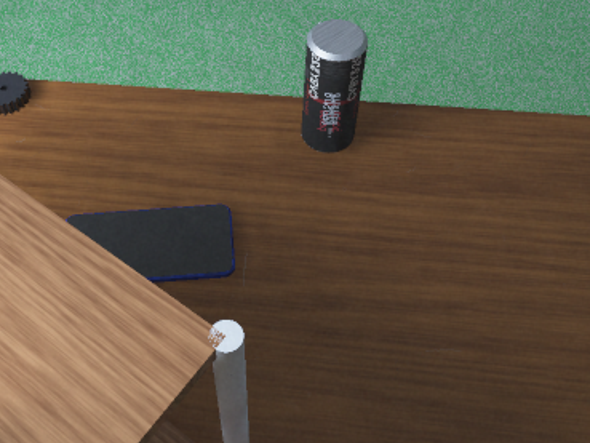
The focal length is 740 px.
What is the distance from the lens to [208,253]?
664 millimetres

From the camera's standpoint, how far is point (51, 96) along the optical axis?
2.533 feet

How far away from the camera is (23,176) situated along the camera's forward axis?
0.713 meters

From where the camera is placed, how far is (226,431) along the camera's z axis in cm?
44.8

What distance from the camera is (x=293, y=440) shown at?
586 mm

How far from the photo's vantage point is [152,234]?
672 millimetres

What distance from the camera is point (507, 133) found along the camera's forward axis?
76.2 cm

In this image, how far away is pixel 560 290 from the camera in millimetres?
667
